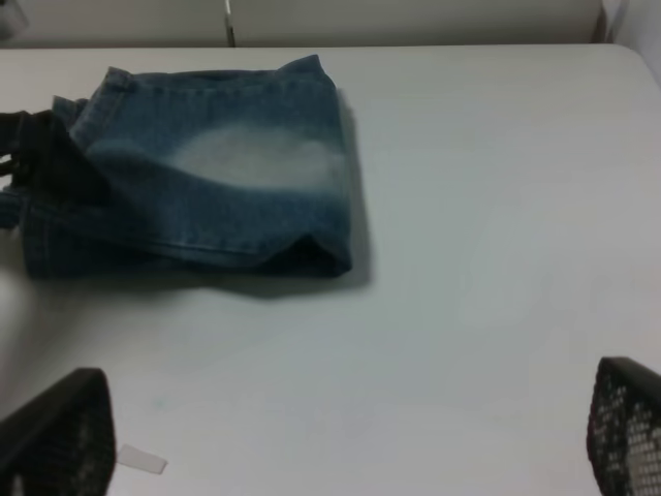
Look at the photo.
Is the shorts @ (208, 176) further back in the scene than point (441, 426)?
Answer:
yes
